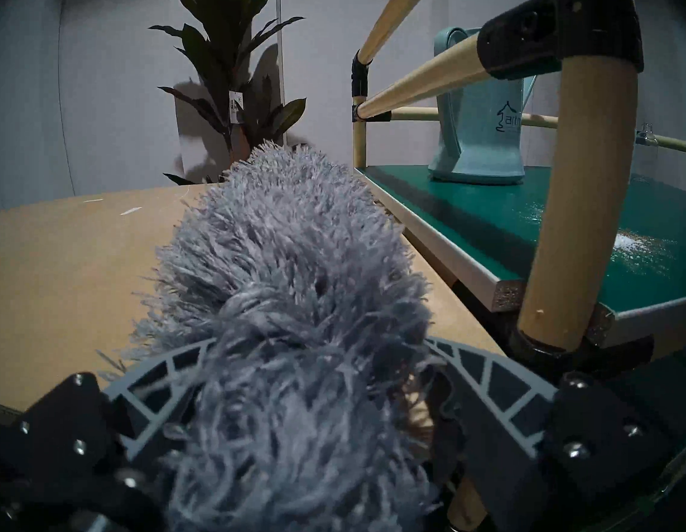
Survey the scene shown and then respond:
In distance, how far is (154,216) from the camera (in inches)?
14.32

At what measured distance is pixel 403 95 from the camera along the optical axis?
0.883 feet

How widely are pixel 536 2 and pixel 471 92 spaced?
0.318 metres

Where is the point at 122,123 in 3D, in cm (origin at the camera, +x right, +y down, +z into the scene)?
(-116.3, -74.9, 132.5)

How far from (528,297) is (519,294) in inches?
0.70

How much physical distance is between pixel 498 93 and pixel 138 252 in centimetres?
45.2

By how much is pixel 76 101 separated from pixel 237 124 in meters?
1.073

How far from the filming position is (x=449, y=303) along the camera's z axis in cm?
16.2

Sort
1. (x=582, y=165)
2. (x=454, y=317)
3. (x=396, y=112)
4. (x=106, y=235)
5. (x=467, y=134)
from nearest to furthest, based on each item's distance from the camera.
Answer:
(x=582, y=165) < (x=454, y=317) < (x=106, y=235) < (x=467, y=134) < (x=396, y=112)

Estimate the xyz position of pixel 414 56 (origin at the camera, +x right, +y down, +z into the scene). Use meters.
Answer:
(0.380, -1.090, 1.392)

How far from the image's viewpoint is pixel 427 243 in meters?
0.215

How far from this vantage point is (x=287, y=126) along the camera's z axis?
1259mm

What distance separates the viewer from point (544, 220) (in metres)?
0.106

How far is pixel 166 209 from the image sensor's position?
0.396m

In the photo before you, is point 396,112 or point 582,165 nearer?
point 582,165

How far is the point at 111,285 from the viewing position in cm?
18.3

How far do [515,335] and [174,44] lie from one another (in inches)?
70.06

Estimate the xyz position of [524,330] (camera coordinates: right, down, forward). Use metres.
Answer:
(0.076, 0.027, 0.117)

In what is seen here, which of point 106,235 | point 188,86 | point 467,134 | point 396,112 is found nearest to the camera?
point 106,235

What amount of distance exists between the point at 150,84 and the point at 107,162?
49.2 centimetres

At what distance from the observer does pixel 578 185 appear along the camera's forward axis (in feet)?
0.286

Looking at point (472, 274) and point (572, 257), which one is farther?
point (472, 274)

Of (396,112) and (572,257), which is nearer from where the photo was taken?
(572,257)
